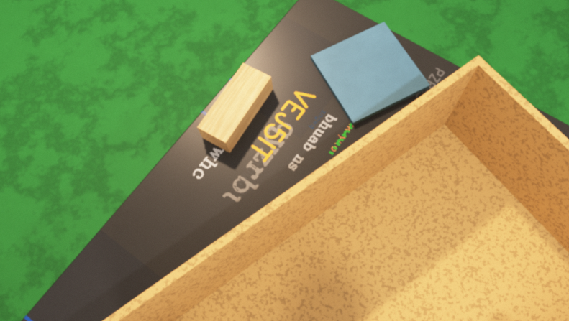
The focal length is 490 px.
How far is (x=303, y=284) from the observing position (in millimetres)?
475

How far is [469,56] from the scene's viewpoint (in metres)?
1.656

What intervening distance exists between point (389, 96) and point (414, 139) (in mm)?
69

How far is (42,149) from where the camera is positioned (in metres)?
1.612

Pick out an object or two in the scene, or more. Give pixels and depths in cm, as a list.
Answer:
- tile (369, 72): 55.5 cm
- block (236, 107): 52.5 cm

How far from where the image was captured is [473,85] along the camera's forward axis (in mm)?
446

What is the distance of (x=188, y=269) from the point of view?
0.370 m

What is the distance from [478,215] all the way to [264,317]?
0.237 metres

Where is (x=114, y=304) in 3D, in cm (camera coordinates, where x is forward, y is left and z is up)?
(48.1, 16.9, -14.2)

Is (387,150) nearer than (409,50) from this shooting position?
Yes

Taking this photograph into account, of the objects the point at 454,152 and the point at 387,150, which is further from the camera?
the point at 454,152

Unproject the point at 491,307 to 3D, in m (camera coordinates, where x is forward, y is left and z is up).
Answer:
(0.458, -0.195, -0.139)

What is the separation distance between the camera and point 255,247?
439 millimetres

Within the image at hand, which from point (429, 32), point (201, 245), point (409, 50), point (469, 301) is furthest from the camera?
point (429, 32)

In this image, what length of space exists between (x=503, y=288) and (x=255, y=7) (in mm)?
1514

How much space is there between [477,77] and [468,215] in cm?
14.3

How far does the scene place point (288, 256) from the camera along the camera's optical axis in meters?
0.487

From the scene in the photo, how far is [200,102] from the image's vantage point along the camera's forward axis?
164.5 cm
